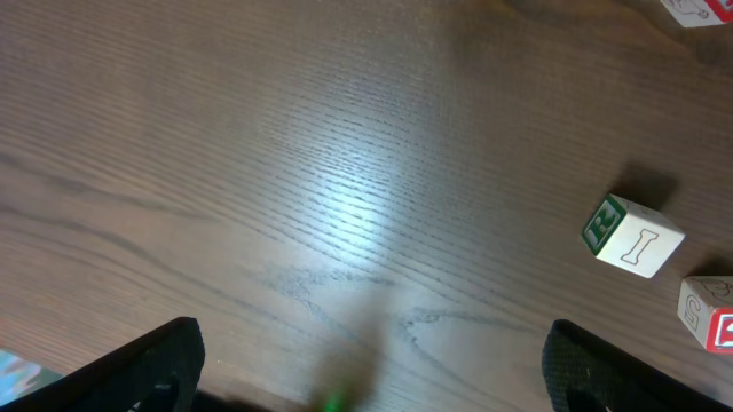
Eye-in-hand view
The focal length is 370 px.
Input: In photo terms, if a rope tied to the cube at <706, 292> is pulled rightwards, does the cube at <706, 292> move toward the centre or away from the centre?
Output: Away from the centre.
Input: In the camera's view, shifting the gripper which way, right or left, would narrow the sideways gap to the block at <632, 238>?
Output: Right.
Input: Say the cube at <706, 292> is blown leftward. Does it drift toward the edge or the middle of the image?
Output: The middle.
